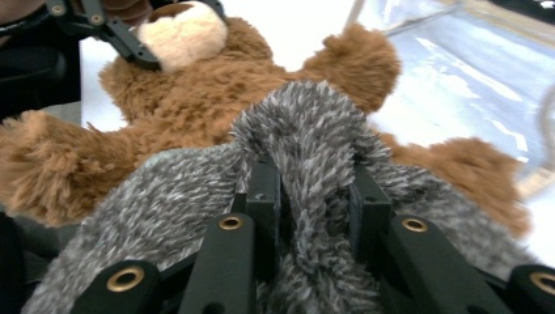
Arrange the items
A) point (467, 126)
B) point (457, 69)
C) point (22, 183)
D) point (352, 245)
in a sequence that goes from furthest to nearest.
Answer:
point (457, 69)
point (467, 126)
point (22, 183)
point (352, 245)

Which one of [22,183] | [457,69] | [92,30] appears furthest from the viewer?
[457,69]

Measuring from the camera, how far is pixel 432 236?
6.4 centimetres

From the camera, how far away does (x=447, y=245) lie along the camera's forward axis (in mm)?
61

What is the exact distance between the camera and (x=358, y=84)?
186 millimetres

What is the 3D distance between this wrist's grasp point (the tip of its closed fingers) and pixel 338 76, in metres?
0.10

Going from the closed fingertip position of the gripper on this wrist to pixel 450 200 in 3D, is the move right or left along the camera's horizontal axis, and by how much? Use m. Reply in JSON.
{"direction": "right", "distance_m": 0.045}

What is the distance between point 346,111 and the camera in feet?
0.31

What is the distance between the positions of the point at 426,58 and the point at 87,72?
0.44 metres

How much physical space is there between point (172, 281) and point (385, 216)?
0.175 feet

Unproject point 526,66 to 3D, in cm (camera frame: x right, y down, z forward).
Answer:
(26.4, -9.6, 29.9)

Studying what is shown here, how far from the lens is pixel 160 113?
0.18 m

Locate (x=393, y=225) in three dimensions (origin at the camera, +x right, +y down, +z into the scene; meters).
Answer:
(0.028, 0.016, 0.068)

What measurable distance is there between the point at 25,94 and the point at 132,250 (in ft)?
1.33

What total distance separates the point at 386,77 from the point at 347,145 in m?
0.11

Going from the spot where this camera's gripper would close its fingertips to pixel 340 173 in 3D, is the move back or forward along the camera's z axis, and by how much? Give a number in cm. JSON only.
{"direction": "back", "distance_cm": 2.8}

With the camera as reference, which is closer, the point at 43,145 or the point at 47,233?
the point at 43,145

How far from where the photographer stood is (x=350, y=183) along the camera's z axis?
8.3cm

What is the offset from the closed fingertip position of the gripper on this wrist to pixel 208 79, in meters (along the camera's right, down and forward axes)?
(-0.054, -0.058, 0.074)

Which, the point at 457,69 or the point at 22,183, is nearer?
the point at 22,183

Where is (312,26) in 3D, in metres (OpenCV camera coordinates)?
(0.050, -0.188, 0.408)

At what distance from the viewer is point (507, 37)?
33.8cm

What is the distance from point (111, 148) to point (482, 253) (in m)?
0.20

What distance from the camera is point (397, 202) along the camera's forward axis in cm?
9.0

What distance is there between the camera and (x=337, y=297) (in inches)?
2.72

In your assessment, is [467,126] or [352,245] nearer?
[352,245]
